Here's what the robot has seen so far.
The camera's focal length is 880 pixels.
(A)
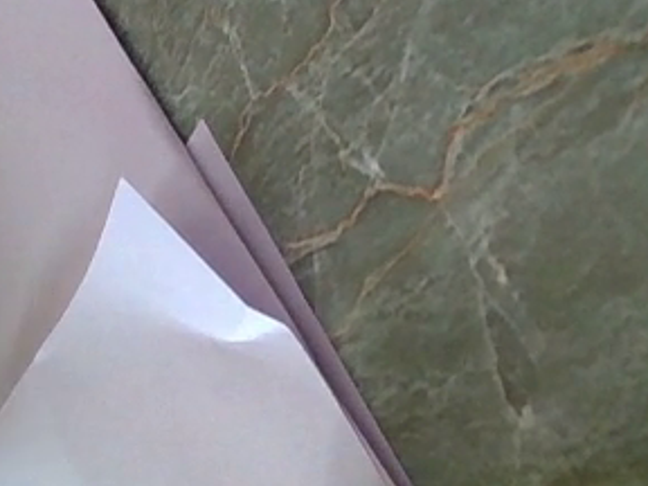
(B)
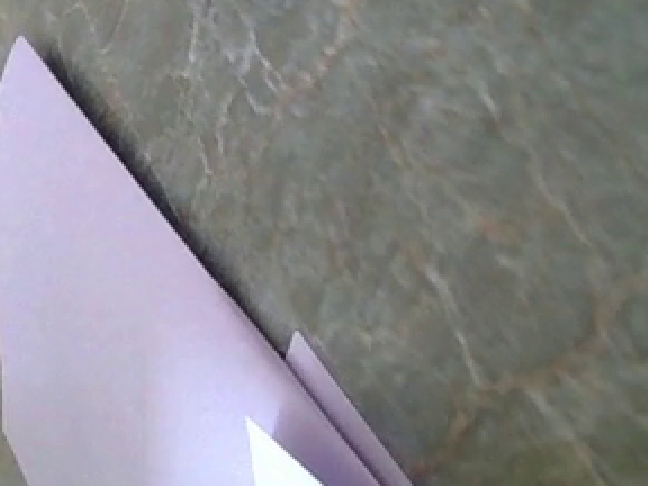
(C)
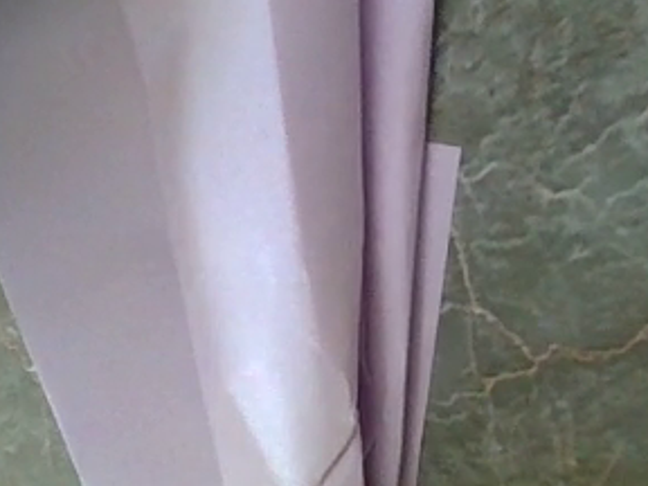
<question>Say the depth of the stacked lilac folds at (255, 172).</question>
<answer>0.095 m</answer>
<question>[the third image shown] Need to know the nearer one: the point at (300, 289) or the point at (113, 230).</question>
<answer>The point at (300, 289)</answer>
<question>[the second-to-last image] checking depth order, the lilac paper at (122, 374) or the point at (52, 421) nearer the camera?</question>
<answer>The lilac paper at (122, 374)</answer>
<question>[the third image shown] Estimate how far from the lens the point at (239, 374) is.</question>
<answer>0.103 m</answer>
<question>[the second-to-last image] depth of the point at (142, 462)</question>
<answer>0.157 m</answer>
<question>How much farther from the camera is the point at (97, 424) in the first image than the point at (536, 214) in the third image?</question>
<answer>0.050 m</answer>
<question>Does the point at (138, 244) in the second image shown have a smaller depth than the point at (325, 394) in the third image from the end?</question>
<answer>No</answer>
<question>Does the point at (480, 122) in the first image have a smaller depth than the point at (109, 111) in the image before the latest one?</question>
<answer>Yes</answer>
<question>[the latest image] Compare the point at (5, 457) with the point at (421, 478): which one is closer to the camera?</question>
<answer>The point at (421, 478)</answer>
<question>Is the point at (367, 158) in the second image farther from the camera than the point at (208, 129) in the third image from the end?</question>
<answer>No</answer>
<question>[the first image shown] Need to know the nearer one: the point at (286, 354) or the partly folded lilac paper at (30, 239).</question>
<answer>The point at (286, 354)</answer>
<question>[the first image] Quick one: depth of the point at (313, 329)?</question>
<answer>0.101 m</answer>
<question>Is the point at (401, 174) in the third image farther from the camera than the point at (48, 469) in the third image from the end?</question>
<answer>No</answer>
